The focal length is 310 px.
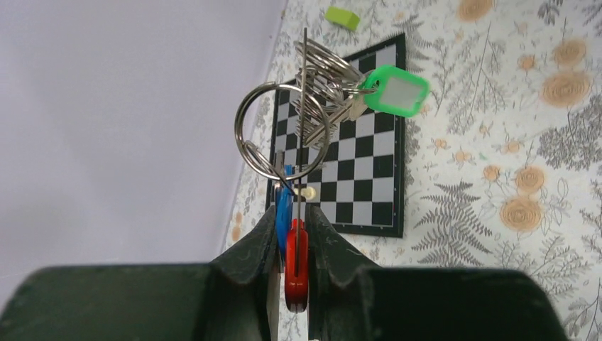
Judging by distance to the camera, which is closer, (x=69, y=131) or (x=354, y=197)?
(x=354, y=197)

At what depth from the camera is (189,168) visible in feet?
2.360

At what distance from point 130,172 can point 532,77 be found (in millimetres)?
701

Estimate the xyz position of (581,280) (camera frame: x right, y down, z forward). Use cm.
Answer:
(27.7, 10.7, 30.1)

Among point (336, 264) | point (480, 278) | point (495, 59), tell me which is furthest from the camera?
point (495, 59)

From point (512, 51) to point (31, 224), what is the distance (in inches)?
31.92

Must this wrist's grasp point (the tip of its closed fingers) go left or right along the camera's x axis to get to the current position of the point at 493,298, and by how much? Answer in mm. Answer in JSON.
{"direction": "right", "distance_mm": 22}

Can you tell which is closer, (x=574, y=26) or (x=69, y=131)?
(x=574, y=26)

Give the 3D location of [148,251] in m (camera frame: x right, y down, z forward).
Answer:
(-0.353, 0.179, 0.697)

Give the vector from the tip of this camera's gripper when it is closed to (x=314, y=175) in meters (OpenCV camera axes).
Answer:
(0.024, -0.016, 0.414)

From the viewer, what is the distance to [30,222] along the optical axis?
21.54 inches

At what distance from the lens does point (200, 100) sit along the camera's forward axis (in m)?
0.702

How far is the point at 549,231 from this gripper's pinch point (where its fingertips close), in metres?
0.322

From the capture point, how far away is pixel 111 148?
1.984 ft

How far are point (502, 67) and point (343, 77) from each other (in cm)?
35.4

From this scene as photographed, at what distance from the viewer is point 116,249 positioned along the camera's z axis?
0.651 meters

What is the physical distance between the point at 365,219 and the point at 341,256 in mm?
399

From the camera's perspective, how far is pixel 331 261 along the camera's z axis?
8.0 cm

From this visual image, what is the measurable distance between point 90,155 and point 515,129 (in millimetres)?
700

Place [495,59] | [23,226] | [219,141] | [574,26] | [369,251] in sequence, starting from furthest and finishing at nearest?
1. [219,141]
2. [23,226]
3. [369,251]
4. [495,59]
5. [574,26]

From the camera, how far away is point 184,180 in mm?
719

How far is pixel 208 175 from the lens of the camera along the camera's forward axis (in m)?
0.754

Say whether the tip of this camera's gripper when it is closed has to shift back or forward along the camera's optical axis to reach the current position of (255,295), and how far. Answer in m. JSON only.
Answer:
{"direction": "back", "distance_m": 0.096}

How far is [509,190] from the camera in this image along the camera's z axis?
0.356 metres

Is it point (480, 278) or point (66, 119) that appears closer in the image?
point (480, 278)

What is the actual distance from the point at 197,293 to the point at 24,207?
27.50 inches

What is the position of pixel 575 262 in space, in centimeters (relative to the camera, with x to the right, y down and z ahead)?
(27.6, 9.0, 30.6)
